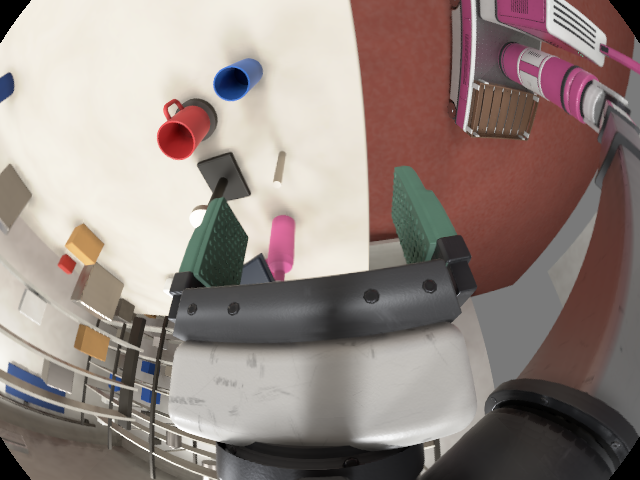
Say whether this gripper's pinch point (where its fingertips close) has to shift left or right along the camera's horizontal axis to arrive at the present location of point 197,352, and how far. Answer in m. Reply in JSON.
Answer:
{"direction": "left", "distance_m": 0.034}

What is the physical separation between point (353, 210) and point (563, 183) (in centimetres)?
288.4

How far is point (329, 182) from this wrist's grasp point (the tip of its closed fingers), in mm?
552

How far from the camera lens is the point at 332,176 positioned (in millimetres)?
643

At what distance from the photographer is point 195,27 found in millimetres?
281

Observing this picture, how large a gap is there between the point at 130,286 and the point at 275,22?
5.695 feet

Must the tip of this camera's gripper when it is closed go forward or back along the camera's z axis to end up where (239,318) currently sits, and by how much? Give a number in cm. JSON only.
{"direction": "back", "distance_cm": 6.5}

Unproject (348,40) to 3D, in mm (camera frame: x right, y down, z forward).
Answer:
(61, -425, 347)

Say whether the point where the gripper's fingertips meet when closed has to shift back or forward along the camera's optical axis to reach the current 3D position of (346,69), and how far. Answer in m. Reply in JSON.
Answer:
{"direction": "forward", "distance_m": 0.273}

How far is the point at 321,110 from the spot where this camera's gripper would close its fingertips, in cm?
45.9

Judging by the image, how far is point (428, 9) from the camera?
64.1 centimetres

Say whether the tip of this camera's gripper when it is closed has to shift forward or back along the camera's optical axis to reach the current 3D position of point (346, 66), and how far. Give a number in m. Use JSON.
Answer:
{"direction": "forward", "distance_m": 0.267}

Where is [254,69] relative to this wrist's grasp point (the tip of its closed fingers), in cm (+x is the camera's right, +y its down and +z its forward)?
(-12.2, -31.0, 20.9)

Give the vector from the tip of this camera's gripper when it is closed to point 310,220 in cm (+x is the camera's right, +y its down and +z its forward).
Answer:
(-2.8, -4.8, 65.5)

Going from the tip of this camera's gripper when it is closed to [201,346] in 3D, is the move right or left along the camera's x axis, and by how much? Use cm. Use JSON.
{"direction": "left", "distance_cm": 3.3}

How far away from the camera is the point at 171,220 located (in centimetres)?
74.2

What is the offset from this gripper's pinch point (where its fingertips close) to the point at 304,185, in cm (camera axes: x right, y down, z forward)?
(-4.2, -14.3, 53.5)

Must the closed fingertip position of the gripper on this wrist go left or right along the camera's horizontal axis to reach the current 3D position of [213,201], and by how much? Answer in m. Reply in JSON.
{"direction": "left", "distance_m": 0.056}

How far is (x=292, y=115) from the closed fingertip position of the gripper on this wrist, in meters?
0.463

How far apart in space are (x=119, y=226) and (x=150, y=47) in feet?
2.580
